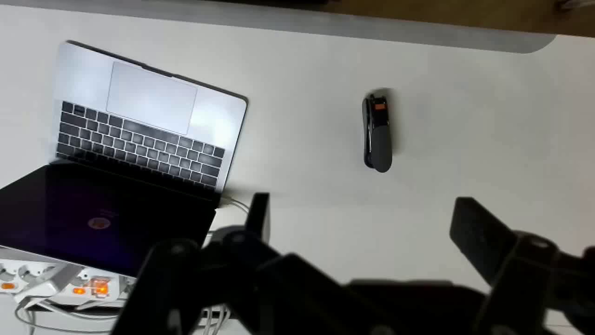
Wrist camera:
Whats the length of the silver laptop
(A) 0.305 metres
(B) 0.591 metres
A
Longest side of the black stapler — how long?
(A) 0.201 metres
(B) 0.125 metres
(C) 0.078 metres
B
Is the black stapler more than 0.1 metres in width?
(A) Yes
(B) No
B
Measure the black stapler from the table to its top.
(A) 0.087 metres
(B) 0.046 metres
B
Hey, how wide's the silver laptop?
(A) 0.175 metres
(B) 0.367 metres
A
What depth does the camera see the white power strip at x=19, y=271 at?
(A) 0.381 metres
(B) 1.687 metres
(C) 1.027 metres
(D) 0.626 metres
D
